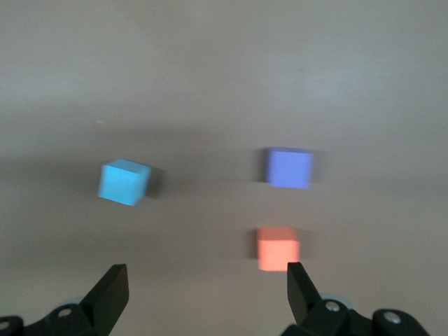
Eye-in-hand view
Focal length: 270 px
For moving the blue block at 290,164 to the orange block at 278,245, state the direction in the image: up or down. Down
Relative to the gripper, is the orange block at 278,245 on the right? Yes
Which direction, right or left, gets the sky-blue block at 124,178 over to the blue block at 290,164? Right
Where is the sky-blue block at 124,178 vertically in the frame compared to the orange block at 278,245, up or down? Up
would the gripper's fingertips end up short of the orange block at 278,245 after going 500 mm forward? No
